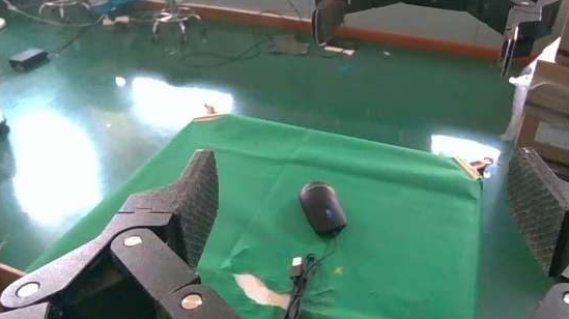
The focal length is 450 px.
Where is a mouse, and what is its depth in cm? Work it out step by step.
Location: (322, 207)
Endpoints: (312, 183), (335, 235)
Apparent size = sqrt((335 - 312)^2 + (235 - 183)^2) = 57 px
True size ≈ 9.2 cm
Depth = focal length * true size / apparent size = 450 * 9.2 / 57 = 72.6 cm
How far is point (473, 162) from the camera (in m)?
0.878
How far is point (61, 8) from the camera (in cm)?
390.6
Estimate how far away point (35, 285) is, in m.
0.093
